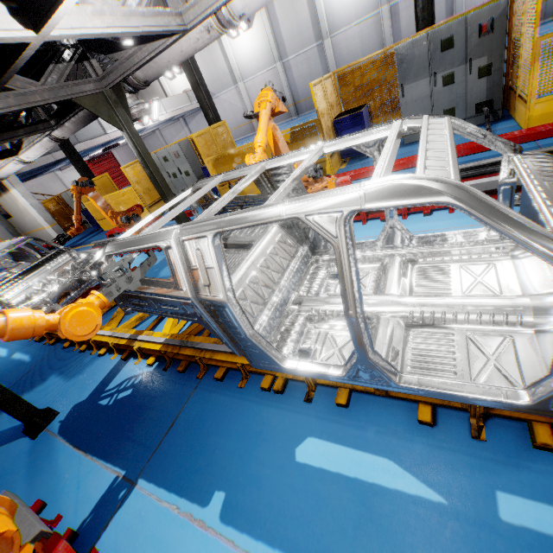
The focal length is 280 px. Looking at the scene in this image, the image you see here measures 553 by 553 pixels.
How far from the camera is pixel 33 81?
3783 mm

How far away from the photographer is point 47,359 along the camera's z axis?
514cm

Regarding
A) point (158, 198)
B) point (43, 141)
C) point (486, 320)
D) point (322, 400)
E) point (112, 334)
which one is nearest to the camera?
point (486, 320)

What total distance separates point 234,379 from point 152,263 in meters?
1.60

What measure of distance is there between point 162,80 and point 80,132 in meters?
14.1

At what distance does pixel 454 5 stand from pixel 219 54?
17.1 m

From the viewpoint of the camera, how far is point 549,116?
5.28 m

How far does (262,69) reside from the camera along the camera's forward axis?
75.0 ft

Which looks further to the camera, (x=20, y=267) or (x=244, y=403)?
(x=20, y=267)

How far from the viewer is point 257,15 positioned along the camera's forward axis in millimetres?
20750

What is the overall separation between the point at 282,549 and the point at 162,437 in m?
1.61

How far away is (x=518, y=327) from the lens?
6.73 feet

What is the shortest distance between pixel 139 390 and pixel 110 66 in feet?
16.0

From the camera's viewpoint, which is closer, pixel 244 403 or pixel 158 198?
pixel 244 403

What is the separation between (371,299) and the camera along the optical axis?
2688mm

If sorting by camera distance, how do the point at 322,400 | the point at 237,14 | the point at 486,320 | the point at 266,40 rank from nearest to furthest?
the point at 486,320, the point at 322,400, the point at 237,14, the point at 266,40

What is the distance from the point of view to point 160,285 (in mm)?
2293

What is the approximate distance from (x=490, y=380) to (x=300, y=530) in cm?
164

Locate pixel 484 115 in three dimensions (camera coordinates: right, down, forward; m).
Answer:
(4.63, -3.59, 6.16)

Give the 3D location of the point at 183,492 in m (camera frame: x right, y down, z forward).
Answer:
(-0.79, 1.84, 2.35)

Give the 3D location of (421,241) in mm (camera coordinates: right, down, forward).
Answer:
(1563, -378, 2986)

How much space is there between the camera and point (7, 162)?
7.09 m

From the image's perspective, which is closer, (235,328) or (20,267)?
(235,328)
